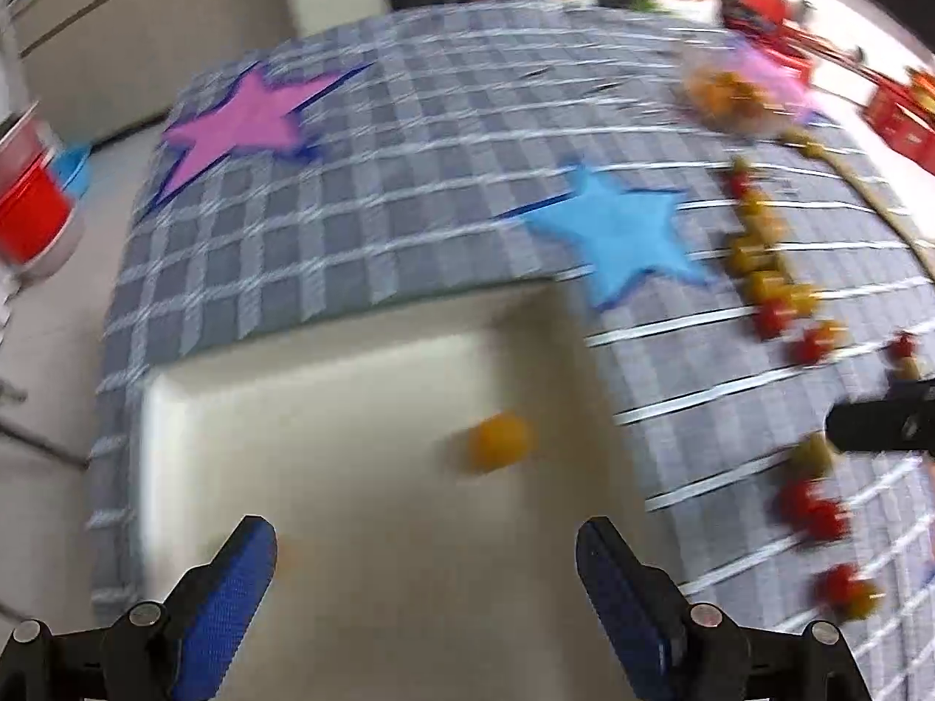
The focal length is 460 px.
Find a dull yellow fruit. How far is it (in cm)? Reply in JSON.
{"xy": [504, 440], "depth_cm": 18.3}
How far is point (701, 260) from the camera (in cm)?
23.4
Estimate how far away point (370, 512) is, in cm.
19.3
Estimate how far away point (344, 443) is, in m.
0.207
